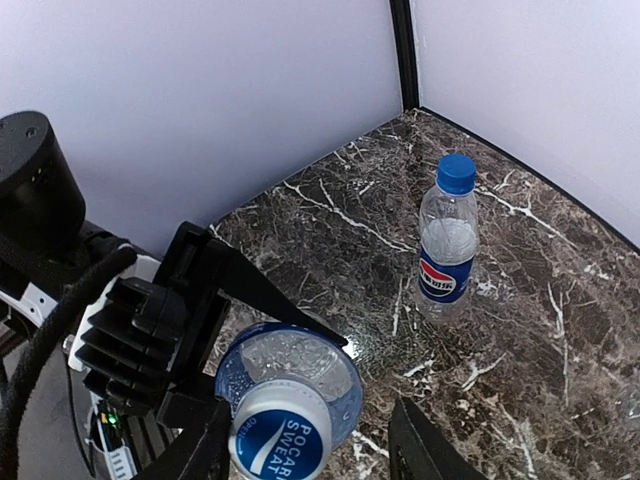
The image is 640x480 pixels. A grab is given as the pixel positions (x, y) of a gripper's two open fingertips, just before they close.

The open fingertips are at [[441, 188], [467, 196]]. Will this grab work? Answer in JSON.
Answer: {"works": false, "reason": "too_narrow"}

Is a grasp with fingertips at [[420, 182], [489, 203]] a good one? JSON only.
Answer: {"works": true}

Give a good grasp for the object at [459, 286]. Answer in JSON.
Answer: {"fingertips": [[411, 179], [492, 219]]}

